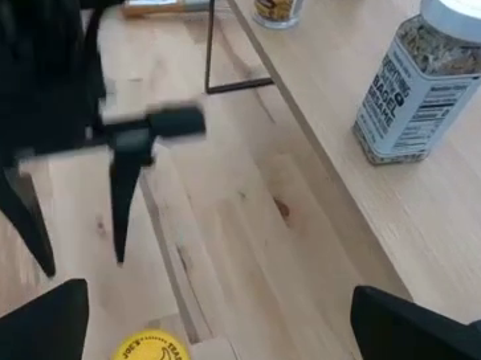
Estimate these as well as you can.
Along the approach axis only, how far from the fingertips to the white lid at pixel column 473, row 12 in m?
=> Around 0.132 m forward.
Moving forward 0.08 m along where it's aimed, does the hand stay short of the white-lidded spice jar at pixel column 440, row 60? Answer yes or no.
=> Yes.
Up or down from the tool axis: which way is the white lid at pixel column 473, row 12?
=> In the gripper's own frame, pointing straight at the white lid at pixel column 473, row 12 requires the gripper to move up.
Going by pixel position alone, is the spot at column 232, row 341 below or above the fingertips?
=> In the picture, the spot at column 232, row 341 is below the fingertips.
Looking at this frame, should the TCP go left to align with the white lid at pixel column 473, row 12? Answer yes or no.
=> No.
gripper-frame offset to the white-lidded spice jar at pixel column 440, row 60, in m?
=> The gripper should go 0.125 m right, 0.060 m up and 0.145 m forward.
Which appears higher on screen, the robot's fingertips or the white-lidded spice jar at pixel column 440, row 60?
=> In the image, the white-lidded spice jar at pixel column 440, row 60 appears higher than the robot's fingertips.
